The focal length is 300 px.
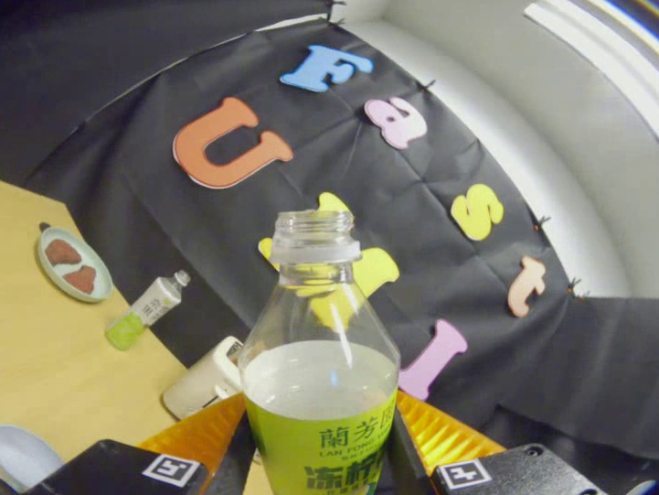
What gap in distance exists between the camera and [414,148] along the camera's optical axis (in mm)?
957

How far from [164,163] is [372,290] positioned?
0.74 meters

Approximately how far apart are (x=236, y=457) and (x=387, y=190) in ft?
2.96

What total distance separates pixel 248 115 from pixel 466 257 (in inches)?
35.36

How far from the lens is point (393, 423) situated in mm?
103

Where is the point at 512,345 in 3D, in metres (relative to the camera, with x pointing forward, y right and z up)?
(0.936, 0.727, -0.422)

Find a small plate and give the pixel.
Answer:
(73, 264)

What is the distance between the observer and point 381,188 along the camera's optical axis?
898 mm

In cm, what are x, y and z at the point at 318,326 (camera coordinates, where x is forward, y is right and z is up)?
(9.6, -0.4, -3.0)

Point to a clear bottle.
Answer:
(319,369)

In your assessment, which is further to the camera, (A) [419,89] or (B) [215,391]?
(A) [419,89]

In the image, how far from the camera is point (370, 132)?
92.0 cm

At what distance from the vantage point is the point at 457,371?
2.828ft

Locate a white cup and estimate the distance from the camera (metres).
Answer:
(205, 378), 0.411 metres

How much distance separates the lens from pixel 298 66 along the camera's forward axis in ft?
2.91

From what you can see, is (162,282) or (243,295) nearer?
(162,282)

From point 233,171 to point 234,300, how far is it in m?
0.41

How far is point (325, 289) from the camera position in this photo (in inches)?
3.98

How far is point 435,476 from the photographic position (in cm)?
5.6

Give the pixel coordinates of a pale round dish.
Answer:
[22, 457]

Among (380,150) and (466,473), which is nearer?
(466,473)
